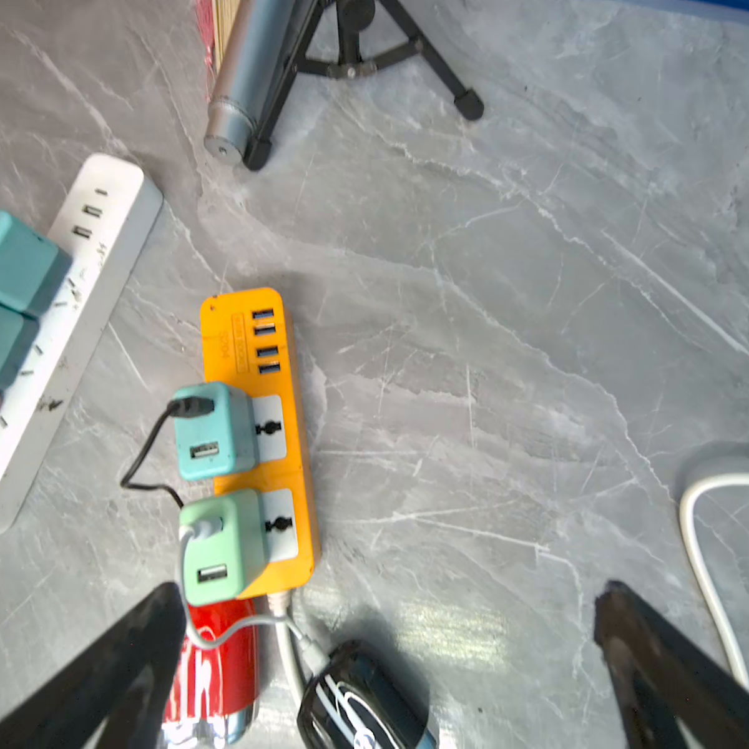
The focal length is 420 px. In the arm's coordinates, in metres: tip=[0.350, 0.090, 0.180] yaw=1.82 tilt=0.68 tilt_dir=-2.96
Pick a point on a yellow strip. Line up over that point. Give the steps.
Yellow strip: at (259, 336)
Where the gripper would land: (378, 515)
Offset right in the picture ≈ -0.072 m
Offset up in the picture ≈ 0.097 m
Picture right, in the arm's axes = (cos(yaw), sin(yaw)) = (cos(1.82), sin(1.82)) = (-0.247, 0.969)
Picture up, in the arm's axes = (-sin(yaw), cos(yaw)) = (-0.969, -0.247)
Move = offset right × picture right + offset up × picture up = -0.072 × (-0.247, 0.969) + 0.097 × (-0.969, -0.247) = (-0.076, -0.094) m
Goal = tip + move = (0.350, 0.090) + (-0.076, -0.094) = (0.274, -0.004) m
Length of the move = √((-0.076)² + (-0.094)²) = 0.121 m
Lined up to begin with (within 0.02 m)? 0.121 ≥ 0.02, so no
